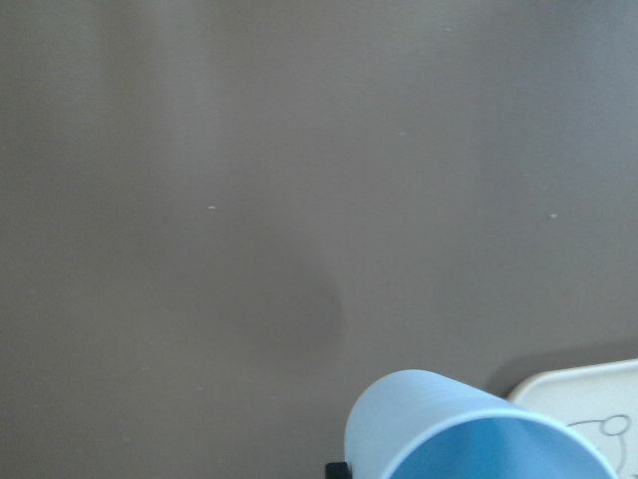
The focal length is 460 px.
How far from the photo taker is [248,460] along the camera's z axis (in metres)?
0.257

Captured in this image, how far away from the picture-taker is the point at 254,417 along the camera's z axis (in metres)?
0.258

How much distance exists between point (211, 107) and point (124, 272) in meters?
0.103

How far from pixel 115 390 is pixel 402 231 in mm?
182

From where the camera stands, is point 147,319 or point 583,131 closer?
point 147,319

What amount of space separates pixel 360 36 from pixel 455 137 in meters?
0.081

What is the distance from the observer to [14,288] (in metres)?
0.245

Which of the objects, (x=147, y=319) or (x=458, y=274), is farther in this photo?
(x=458, y=274)

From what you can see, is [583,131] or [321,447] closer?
[321,447]

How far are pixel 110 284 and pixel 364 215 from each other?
146 millimetres

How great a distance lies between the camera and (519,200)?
280 millimetres

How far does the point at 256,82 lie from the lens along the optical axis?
0.263 metres

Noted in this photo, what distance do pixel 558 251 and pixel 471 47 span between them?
5.30 inches

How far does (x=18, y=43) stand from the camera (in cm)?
24.8

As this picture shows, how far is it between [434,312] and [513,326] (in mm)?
50

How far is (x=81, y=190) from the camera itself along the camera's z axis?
250 millimetres

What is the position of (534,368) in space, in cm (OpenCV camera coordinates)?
(12.9, 7.6, 27.8)

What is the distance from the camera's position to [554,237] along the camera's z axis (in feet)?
0.926

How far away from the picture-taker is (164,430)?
252 mm

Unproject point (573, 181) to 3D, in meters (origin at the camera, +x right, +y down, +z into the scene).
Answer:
(0.156, -0.038, 0.285)

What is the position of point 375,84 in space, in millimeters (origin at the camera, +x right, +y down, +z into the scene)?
(33, -92, 271)
